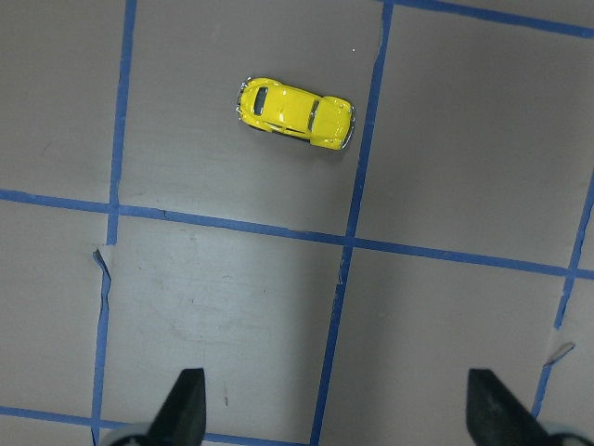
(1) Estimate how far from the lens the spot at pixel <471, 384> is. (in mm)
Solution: 142 mm.
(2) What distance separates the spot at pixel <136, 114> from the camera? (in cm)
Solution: 42.0 cm.
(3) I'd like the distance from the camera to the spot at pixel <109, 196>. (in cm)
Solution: 43.1 cm.
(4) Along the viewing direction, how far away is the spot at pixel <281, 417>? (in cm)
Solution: 47.5 cm.
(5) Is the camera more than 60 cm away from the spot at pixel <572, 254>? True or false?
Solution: False.
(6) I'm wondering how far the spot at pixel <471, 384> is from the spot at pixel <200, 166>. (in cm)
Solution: 34.6 cm.
